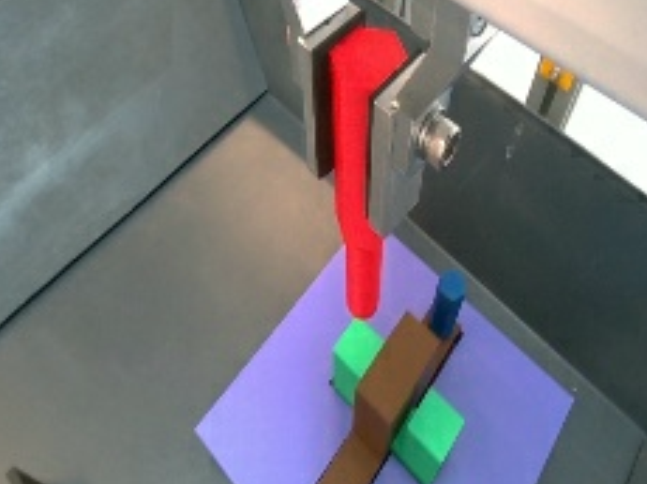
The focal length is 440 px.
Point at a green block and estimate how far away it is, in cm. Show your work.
Location: (428, 434)
Endpoints: (409, 466), (450, 406)
Apparent size = sqrt((450 - 409)^2 + (466 - 406)^2) = 73 px
True size: about 5.1 cm
Depth = focal length * true size / apparent size = 440 * 5.1 / 73 = 30.7 cm
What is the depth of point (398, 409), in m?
0.29
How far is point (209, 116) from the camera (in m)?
0.57
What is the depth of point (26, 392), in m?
0.43
